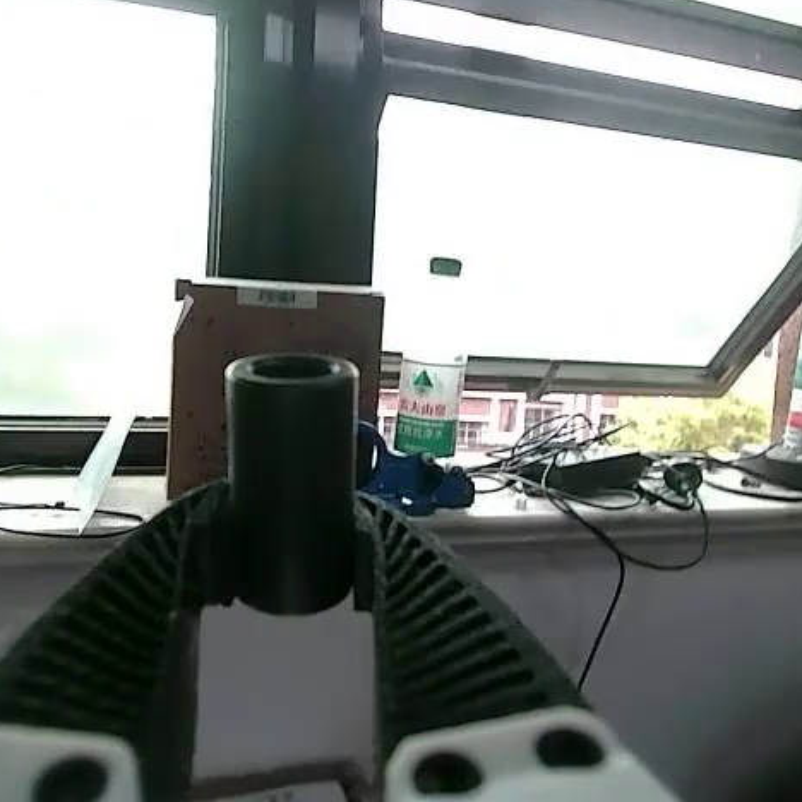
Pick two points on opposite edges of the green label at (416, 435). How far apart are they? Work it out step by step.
Actual size ≈ 5.7 cm
Edges: (396, 433), (454, 439)
Size in pixels = √((454 - 396)² + (439 - 433)²) = 58 px
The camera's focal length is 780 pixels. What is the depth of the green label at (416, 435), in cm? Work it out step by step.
Depth = focal length × actual size / size in pixels = 780 × 5.7 / 58 = 76.7 cm
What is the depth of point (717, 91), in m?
0.91
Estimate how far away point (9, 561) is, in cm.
60.1
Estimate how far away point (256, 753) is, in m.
0.70
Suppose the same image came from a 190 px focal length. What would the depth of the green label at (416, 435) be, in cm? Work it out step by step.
Depth = focal length × actual size / size in pixels = 190 × 5.7 / 58 = 18.7 cm
